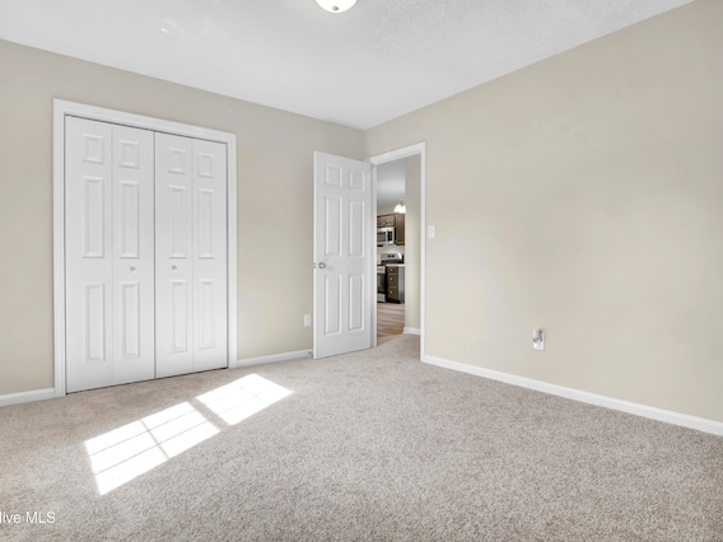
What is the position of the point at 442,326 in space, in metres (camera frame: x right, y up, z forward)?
(0.75, -0.52, 3.87)

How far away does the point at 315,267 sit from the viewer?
160 inches

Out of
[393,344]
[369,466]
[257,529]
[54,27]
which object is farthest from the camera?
[393,344]

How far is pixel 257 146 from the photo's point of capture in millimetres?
3873

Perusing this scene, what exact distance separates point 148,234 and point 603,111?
3.44m

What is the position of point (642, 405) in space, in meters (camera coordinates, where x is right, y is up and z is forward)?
(1.76, -0.84, 2.65)

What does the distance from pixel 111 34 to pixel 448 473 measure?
3285mm

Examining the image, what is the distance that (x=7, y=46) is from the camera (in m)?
2.70

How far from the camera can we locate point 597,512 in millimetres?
1622

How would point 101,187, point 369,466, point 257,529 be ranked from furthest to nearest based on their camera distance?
point 101,187 > point 369,466 > point 257,529

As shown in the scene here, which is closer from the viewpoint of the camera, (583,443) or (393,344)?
(583,443)

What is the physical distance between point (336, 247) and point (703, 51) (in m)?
3.05

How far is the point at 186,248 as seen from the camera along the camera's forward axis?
3464mm

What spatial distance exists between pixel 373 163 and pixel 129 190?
249 centimetres

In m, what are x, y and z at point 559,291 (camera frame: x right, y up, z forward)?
(1.44, -0.15, 3.05)

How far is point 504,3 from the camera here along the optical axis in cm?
240

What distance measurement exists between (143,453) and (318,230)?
2.51 m

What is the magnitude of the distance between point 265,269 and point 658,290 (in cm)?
306

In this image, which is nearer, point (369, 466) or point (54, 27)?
point (369, 466)

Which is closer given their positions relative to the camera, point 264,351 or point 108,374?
point 108,374

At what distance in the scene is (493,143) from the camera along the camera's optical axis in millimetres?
3460

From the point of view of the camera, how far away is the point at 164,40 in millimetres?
2721

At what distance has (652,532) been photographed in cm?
150
